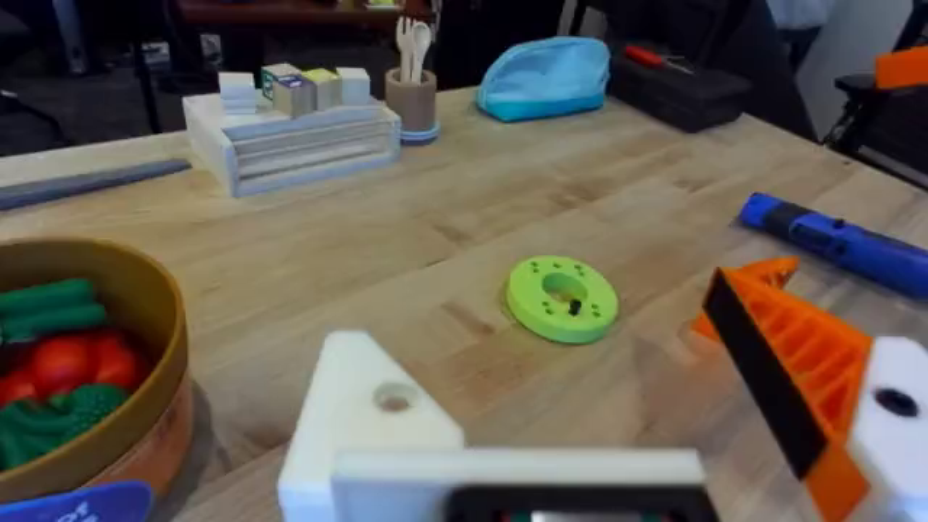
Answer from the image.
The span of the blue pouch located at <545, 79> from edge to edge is 10 cm.
